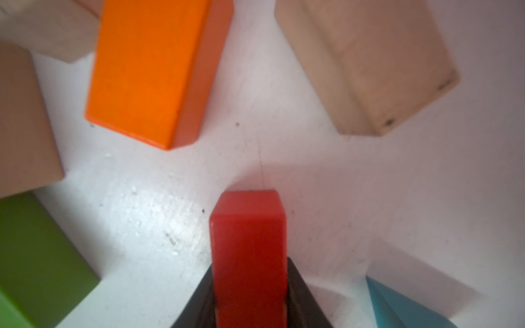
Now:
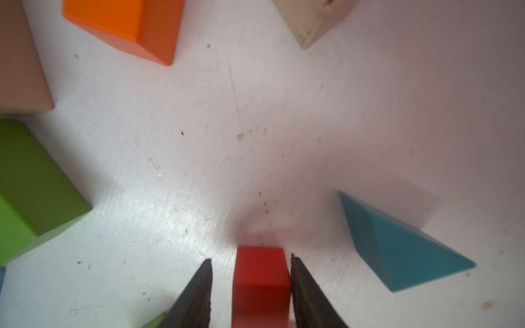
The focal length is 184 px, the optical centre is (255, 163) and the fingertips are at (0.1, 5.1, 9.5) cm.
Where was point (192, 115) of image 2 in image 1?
[214, 193]
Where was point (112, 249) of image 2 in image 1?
[120, 322]
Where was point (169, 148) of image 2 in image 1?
[187, 224]
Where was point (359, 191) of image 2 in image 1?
[388, 278]
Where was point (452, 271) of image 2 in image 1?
out of view
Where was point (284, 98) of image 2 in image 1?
[315, 182]
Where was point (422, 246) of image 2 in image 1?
out of view
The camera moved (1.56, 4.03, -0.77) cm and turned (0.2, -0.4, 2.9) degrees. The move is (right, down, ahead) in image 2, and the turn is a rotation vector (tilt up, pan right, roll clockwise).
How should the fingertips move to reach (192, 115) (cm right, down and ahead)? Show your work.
Same point in image 1: (214, 193)
Lens distortion: small
Without the rotation = (214, 193) rotated by (-0.2, 0.4, -2.9) degrees = (217, 196)
Shift in y = 196 - 115 = 81 px
Pixels from centre = 196 - 163 = 33 px
Depth = (focal length * move down - pixels from centre * move ahead) / shift = (184 * 4.03 - 33 * (-0.77)) / 81 = (741.52 - (-25.41)) / 81 = 766.93 / 81 = 9.5 cm
Right of the camera ~ -3.2 cm
Down from the camera ~ -2.3 cm
From the fingertips = (right, down, depth) - fingertips = (-3.2, -2.3, 9.5) - (0.1, 5.1, 9.5) = (-3.3, -7.4, 0.0) cm
Would the fingertips close on that exact spot? no
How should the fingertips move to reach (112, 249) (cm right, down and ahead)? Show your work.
Same point in image 1: (120, 322)
Lens distortion: small
Without the rotation = (120, 322) rotated by (-0.2, 0.4, -2.9) degrees = (130, 329)
Shift in y = 329 - 249 = 80 px
Pixels from centre = 329 - 163 = 166 px
Depth = (focal length * move down - pixels from centre * move ahead) / shift = (184 * 4.03 - 166 * (-0.77)) / 80 = (741.52 - (-127.82)) / 80 = 869.34 / 80 = 10.9 cm
Right of the camera ~ -8.4 cm
Down from the camera ~ 4.8 cm
From the fingertips = (right, down, depth) - fingertips = (-8.4, 4.8, 10.9) - (0.1, 5.1, 9.5) = (-8.5, -0.3, 1.4) cm
Would the fingertips close on that exact spot? no
